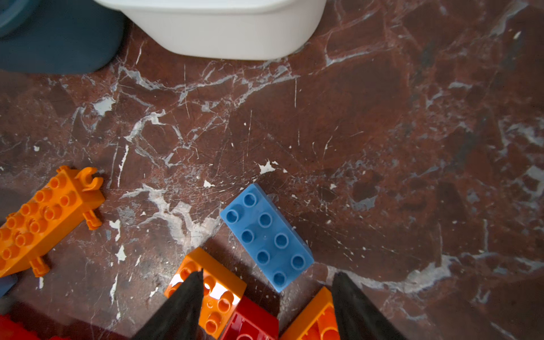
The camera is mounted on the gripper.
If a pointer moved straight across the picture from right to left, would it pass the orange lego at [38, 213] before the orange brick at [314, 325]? no
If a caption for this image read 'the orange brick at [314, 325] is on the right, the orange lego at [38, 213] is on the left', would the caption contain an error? no
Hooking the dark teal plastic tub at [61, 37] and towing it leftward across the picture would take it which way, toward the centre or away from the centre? away from the centre
